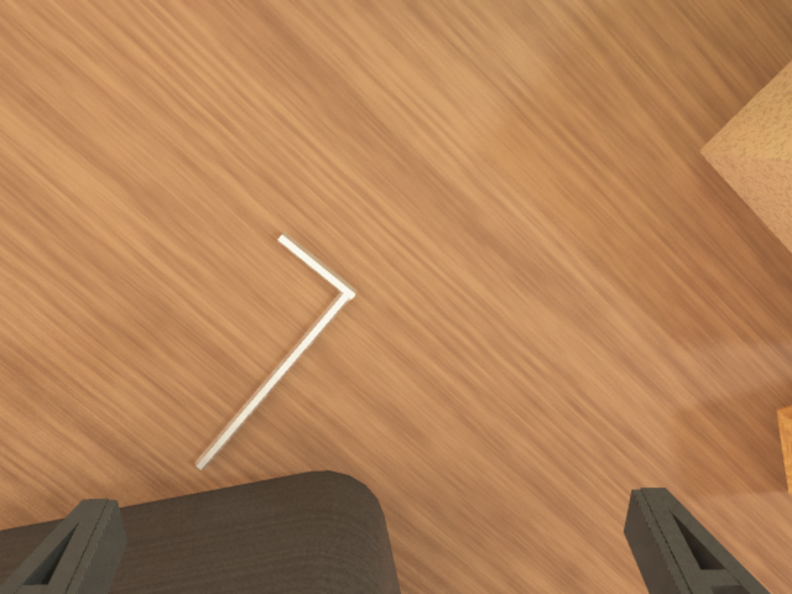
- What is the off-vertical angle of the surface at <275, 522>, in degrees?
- 0 deg.
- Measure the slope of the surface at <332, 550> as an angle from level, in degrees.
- 90 deg.
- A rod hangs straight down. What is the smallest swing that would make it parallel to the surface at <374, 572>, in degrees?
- 0 deg.
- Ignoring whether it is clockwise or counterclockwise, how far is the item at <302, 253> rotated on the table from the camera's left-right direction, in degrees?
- 49 deg.
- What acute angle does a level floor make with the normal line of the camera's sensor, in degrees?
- 76 deg.
